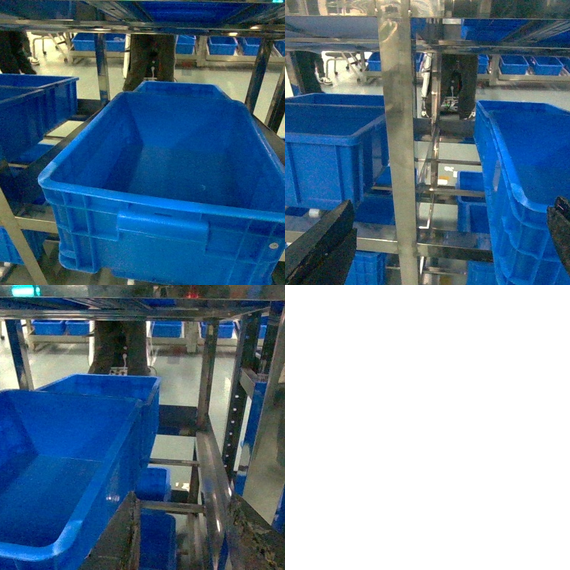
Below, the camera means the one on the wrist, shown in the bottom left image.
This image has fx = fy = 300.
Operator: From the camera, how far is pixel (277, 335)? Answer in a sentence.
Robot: It's about 0.218 m away.
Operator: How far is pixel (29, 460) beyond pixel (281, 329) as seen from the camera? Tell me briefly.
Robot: About 0.494 m.
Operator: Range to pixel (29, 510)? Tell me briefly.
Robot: About 0.553 m from the camera.
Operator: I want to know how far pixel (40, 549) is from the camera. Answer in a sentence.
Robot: I'd say 0.254 m.
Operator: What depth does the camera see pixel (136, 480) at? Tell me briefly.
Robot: About 0.641 m.
